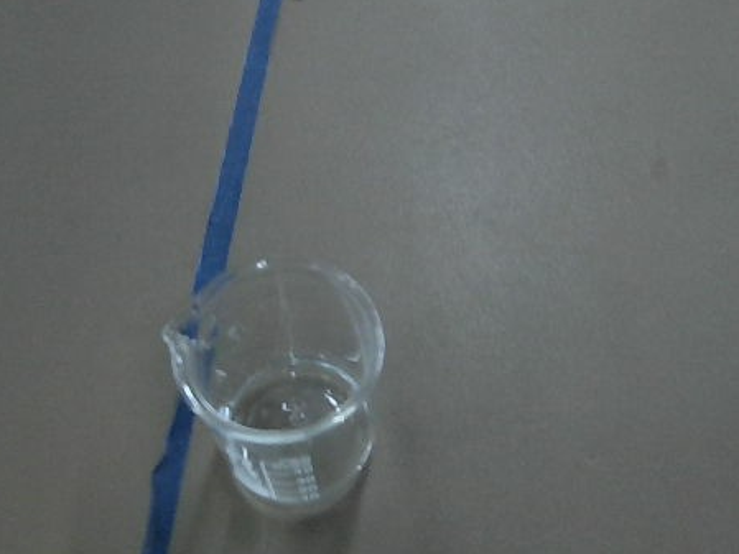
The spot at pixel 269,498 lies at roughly 22.0cm from the camera.
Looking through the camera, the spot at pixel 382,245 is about 26.8cm away.
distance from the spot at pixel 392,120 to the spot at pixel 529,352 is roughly 11.0cm
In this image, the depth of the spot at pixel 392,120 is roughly 30.1cm.
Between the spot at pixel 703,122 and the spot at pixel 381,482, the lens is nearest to the spot at pixel 381,482.
